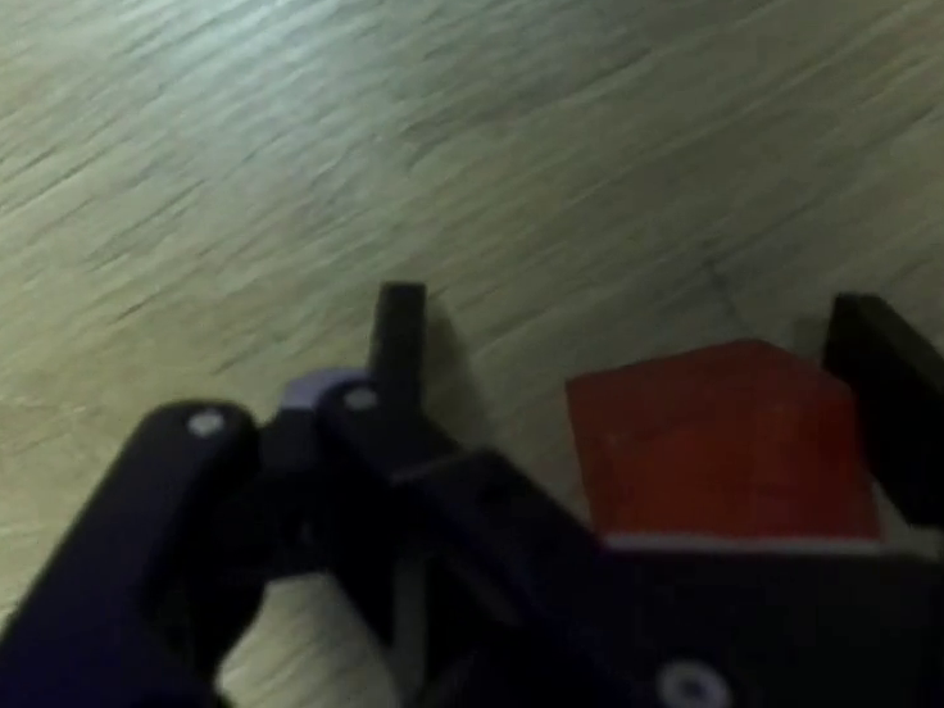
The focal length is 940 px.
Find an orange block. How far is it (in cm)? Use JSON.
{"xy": [716, 430], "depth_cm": 15.0}
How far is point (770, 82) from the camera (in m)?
0.178
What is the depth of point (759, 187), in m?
0.179
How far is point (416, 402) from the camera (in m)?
0.123
